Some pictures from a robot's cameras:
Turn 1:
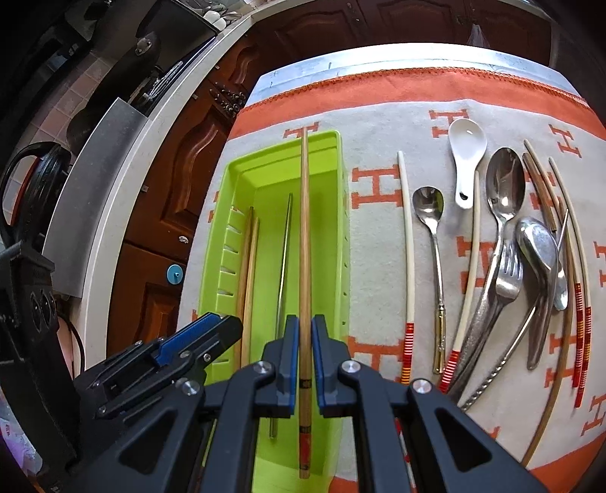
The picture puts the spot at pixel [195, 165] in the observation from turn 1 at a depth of 0.41 m.
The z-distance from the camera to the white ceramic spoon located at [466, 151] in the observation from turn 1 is 0.16 m.
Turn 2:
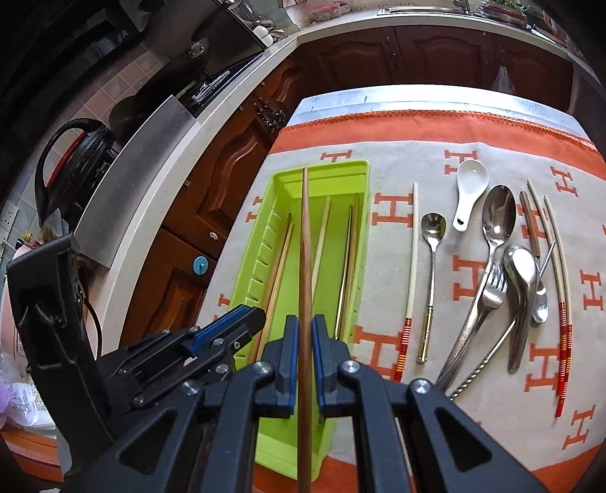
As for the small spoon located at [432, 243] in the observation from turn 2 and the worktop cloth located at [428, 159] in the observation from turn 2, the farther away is the worktop cloth.
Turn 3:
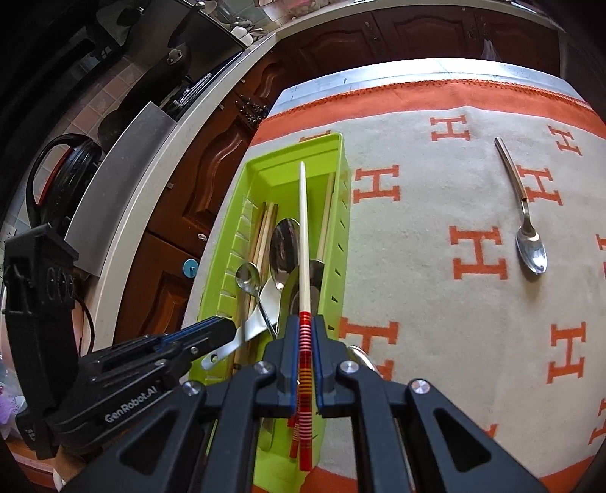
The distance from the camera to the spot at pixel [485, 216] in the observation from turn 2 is 0.17 m.
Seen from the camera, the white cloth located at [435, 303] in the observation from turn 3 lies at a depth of 0.14 m.
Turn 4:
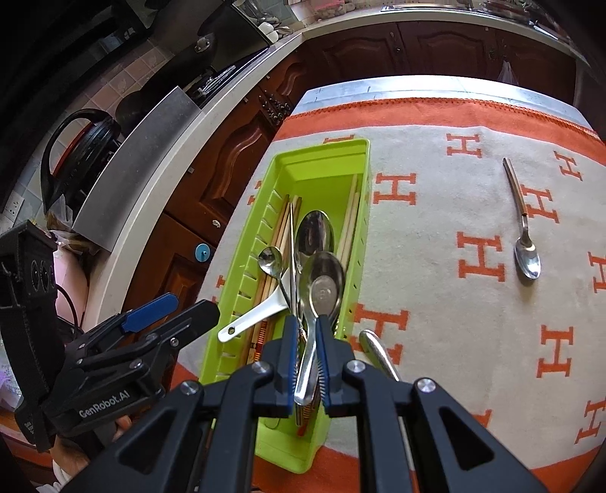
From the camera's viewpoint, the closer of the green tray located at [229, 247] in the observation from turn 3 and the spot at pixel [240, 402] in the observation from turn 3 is the spot at pixel [240, 402] in the observation from turn 3.
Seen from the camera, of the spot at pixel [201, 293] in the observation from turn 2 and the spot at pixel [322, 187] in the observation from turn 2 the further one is the spot at pixel [201, 293] in the observation from turn 2.
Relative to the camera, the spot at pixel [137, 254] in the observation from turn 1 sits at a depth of 0.31 m.
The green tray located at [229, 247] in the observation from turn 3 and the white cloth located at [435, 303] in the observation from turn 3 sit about 0.19 m from each other.
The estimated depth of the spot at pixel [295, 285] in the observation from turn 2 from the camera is 0.24 m.
